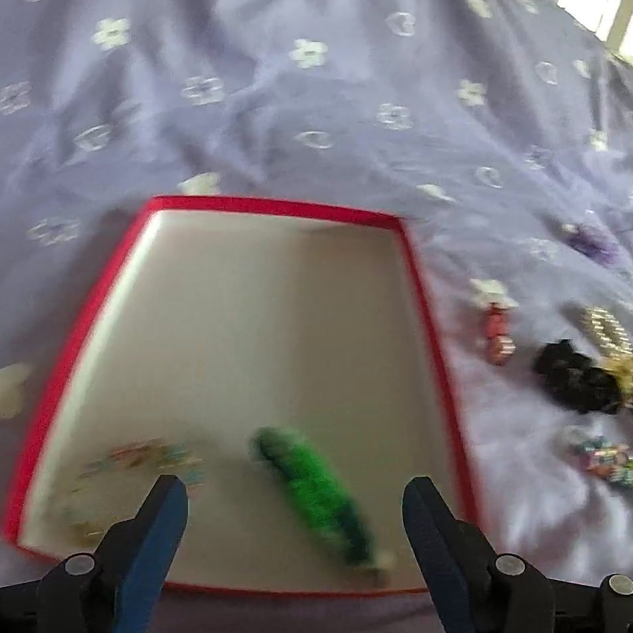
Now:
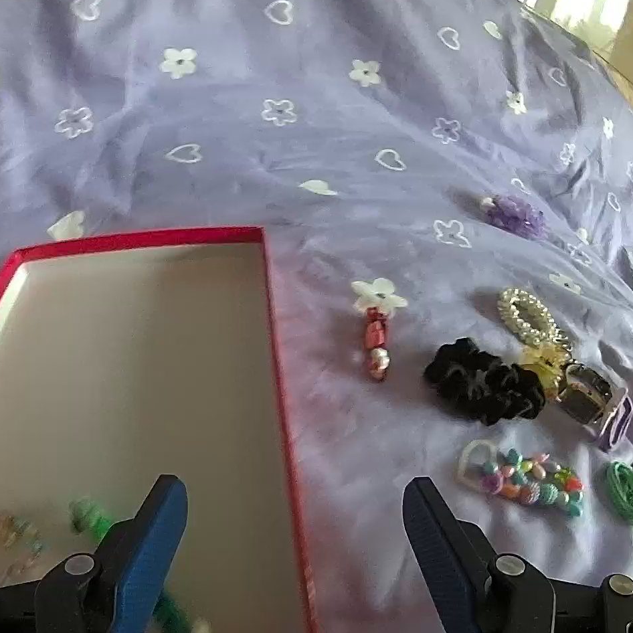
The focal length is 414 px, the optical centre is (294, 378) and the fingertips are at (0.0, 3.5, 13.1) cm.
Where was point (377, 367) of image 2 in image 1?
[499, 352]
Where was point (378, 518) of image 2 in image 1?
[506, 475]
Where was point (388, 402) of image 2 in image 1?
[508, 383]
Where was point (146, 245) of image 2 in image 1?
[291, 214]
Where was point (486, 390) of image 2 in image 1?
[582, 384]
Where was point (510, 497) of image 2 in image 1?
[600, 474]
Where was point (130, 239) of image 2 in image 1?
[275, 206]
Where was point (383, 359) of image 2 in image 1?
[506, 346]
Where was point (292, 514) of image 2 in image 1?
[456, 457]
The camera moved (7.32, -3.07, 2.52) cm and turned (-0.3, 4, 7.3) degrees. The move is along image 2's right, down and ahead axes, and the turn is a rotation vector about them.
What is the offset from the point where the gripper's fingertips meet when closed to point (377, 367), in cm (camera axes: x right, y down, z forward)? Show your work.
Same point in image 1: (499, 352)
Lens distortion: too large to triangulate
Estimated depth ≈ 25.6 cm
Right of the camera = (x − centre x) × depth ÷ focal length = (377 − 294) × 25.6 ÷ 414 = 5.1 cm
Down from the camera = (y − centre y) × depth ÷ focal length = (367 − 378) × 25.6 ÷ 414 = -0.7 cm
From the fingertips = (right, down, depth) − fingertips = (5.1, -0.7, 25.6) − (0.0, 3.5, 13.1) = (5.1, -4.2, 12.5) cm
Would closing now pinch that exact spot? no
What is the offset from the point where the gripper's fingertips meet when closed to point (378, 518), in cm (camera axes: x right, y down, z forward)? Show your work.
Same point in image 1: (506, 475)
Lens distortion: too large to triangulate
Estimated depth ≈ 19.8 cm
Right of the camera ≈ 4.2 cm
Down from the camera ≈ 7.1 cm
From the fingertips = (right, down, depth) − fingertips = (4.2, 7.1, 19.8) − (0.0, 3.5, 13.1) = (4.2, 3.6, 6.7) cm
Would closing now pinch that exact spot? no
